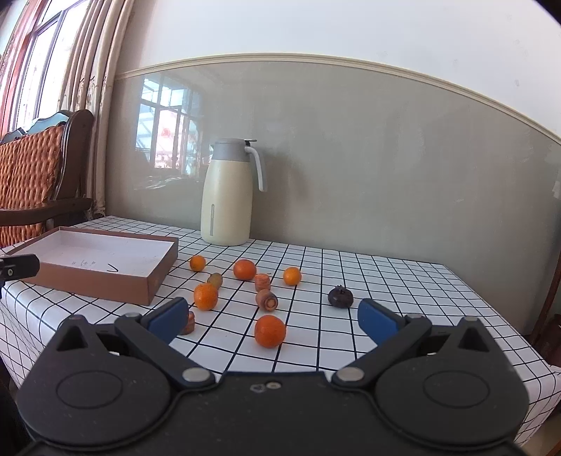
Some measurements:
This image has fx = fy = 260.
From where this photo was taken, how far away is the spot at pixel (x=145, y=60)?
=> About 29.4 in
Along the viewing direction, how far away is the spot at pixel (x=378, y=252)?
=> About 29.0 in
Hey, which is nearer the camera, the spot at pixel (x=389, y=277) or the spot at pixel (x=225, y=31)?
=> The spot at pixel (x=389, y=277)
